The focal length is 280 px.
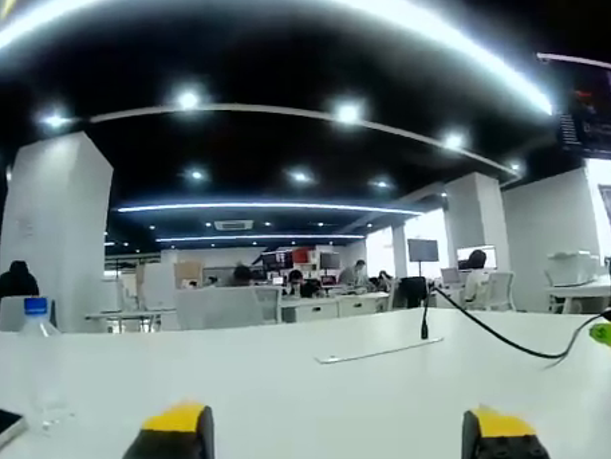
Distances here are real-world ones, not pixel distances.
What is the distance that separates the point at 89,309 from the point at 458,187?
17.760 ft

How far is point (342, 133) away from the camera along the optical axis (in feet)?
12.087

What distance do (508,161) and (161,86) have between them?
505.2cm

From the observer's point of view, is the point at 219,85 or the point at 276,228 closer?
the point at 219,85

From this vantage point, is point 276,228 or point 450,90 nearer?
point 450,90

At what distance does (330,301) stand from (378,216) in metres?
3.731

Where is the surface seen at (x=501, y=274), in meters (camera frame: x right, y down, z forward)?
(2.300, 0.449, 2.730)

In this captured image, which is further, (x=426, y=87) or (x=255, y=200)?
(x=255, y=200)

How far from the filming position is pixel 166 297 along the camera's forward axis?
212.7 cm

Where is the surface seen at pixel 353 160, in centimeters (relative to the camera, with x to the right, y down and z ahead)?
(73.1, -110.6, 437.1)

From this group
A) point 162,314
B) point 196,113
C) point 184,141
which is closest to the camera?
point 162,314

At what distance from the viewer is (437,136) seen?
11.452 feet

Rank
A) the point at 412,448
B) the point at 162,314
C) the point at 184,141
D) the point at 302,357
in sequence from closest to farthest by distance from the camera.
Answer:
the point at 412,448 < the point at 302,357 < the point at 162,314 < the point at 184,141

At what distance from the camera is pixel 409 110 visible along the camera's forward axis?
3.056m

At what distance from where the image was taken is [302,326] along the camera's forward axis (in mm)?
940

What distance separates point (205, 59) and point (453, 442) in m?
2.929

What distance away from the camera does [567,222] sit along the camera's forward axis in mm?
3422

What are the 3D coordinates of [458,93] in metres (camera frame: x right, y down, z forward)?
(1.647, -1.611, 2.596)

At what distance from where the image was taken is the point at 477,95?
8.414 ft

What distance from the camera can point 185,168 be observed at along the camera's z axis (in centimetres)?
418.0

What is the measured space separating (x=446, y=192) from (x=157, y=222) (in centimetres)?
580.2

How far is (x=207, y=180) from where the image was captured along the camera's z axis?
464.2cm

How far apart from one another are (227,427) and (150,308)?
2.221 m
